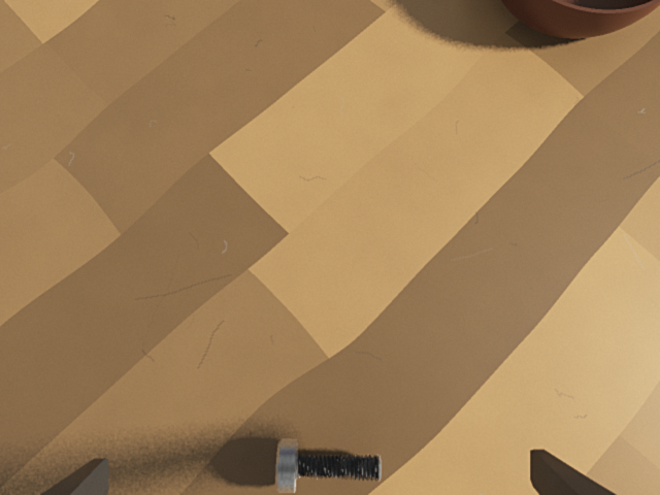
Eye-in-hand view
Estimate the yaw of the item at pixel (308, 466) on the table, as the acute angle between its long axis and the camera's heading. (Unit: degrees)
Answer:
about 88°
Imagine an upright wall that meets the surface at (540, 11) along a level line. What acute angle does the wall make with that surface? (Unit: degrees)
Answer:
about 8°
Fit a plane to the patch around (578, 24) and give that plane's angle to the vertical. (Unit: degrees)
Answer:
about 8°
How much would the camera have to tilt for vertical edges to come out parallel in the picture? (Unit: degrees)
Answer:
about 76°
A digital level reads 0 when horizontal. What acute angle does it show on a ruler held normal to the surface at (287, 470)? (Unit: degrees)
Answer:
about 87°
